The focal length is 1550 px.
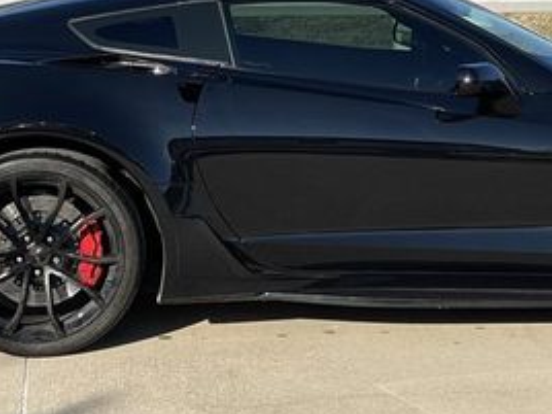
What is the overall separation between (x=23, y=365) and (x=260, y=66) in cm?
138

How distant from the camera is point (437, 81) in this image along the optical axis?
18.7 ft

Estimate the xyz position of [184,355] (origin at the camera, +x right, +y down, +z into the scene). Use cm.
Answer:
(-34, 55, 581)

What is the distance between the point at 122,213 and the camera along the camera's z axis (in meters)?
5.64

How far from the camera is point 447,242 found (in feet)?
18.5

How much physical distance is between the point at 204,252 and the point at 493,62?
127cm

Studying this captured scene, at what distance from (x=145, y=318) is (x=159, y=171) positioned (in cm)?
88

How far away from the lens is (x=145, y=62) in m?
5.73

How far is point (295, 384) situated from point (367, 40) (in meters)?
1.30

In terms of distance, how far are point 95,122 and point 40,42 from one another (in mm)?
414

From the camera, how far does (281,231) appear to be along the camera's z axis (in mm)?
5670

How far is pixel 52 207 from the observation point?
570 cm

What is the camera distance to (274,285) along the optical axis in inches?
226

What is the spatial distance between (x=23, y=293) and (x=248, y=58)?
3.88 ft

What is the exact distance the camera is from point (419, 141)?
560 centimetres

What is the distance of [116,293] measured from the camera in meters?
5.71

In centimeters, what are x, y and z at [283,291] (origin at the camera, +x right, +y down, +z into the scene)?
(3, 31, 574)

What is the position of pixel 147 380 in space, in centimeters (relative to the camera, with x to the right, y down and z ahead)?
(-45, 60, 553)
